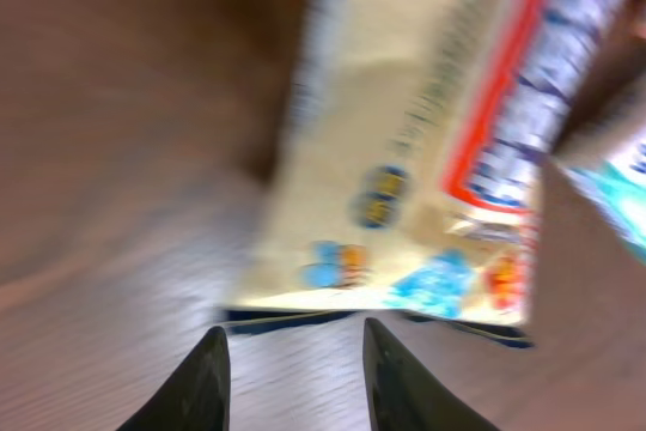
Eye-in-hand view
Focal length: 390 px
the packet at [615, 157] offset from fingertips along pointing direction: 6.7 centimeters
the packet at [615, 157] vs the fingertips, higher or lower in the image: higher
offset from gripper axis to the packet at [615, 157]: 12.2 centimeters to the right; 3.1 centimeters up
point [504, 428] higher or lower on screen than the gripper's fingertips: lower
